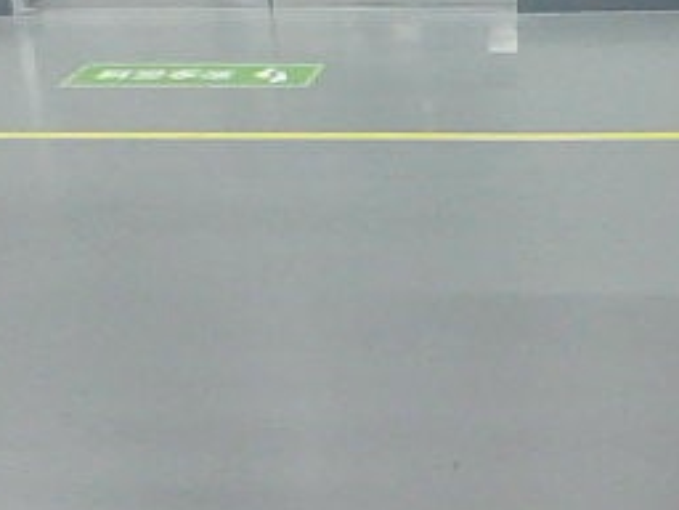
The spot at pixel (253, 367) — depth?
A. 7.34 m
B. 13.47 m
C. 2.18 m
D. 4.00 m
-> C
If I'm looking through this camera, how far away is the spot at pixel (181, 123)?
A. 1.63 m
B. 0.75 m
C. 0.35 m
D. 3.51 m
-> D
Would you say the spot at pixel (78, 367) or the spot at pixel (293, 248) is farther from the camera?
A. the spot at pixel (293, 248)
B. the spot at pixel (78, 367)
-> A
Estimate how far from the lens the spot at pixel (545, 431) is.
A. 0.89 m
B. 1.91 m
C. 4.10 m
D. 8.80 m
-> B
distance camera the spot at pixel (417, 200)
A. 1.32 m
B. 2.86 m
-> B
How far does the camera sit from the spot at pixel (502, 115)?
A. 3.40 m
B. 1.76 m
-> A
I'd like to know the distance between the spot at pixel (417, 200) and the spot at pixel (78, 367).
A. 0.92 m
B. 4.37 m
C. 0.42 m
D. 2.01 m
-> A
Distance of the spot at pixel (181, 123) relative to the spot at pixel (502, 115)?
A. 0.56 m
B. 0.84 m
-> B
